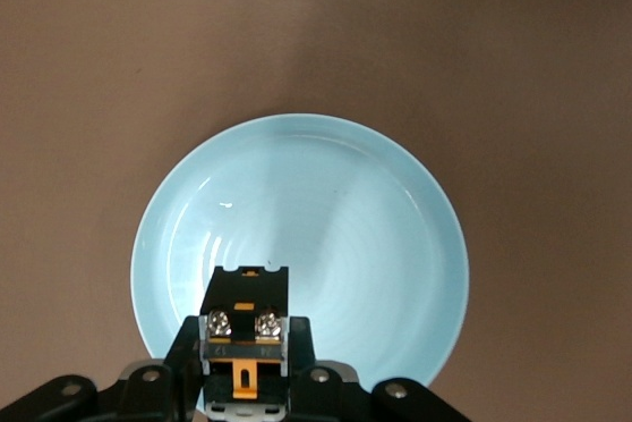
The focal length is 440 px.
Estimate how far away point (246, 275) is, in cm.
15.7
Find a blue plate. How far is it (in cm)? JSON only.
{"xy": [313, 194], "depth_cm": 24.8}
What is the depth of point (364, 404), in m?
0.111
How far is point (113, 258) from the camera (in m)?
0.261
